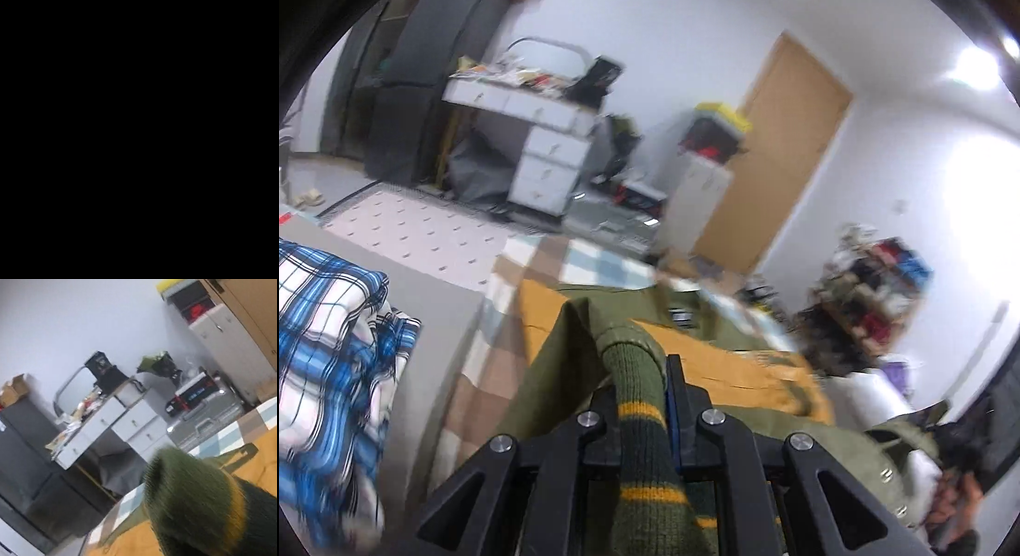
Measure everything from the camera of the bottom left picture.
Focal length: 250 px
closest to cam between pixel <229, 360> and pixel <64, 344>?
pixel <229, 360>
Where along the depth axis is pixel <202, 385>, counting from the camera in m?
1.3 m
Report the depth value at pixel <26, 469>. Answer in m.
2.0 m
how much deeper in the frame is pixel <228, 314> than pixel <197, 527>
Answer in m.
1.3 m
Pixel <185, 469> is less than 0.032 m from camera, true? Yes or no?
no
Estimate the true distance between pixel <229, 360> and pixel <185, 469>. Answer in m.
1.5 m
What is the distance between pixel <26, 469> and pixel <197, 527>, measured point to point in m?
2.2 m
